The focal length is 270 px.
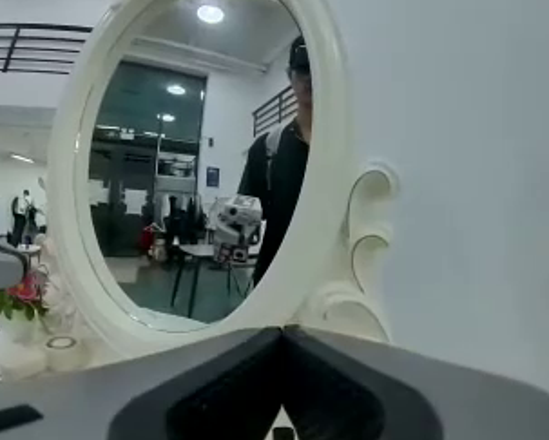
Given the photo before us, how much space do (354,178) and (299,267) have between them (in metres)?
0.102

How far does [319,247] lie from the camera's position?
10.39 inches

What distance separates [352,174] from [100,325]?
1.379ft

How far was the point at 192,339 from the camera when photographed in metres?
0.330

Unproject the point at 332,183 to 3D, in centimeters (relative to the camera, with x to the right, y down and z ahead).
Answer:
(5.6, -3.5, 25.8)

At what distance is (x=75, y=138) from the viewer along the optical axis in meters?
0.441

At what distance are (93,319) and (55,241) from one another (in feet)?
0.530

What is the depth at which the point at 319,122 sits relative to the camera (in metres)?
0.263

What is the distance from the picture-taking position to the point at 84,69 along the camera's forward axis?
1.369 ft

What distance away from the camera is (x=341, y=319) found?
0.263 meters

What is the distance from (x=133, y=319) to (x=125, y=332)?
0.030 meters

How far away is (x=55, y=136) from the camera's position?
0.426 metres

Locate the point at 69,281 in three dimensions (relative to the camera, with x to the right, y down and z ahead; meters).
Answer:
(-0.346, 0.110, 0.403)

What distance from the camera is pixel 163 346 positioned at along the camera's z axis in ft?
1.093

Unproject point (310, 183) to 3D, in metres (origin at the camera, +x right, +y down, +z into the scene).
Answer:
(0.037, -0.036, 0.272)

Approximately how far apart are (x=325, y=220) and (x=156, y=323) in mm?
301

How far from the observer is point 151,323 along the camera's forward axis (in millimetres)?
386
